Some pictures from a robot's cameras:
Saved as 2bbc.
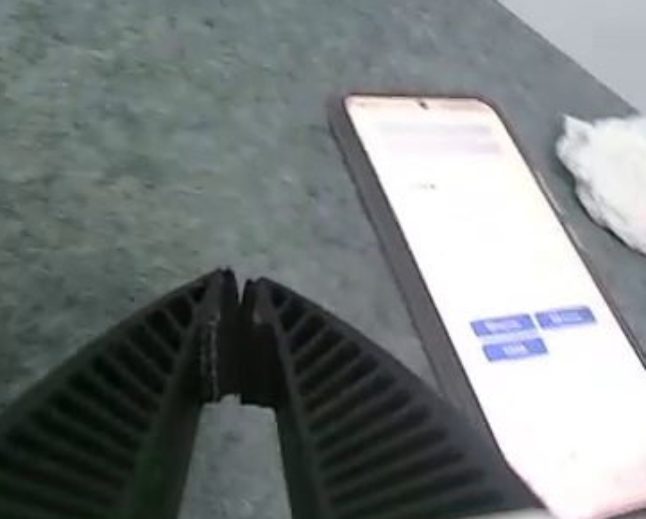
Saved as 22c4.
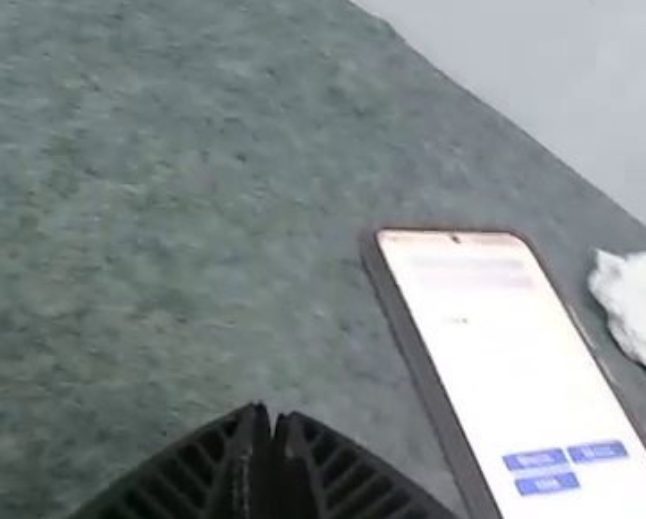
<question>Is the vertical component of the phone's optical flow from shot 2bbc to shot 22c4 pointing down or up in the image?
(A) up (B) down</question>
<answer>B</answer>
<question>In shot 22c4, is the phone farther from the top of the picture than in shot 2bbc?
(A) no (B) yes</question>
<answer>B</answer>
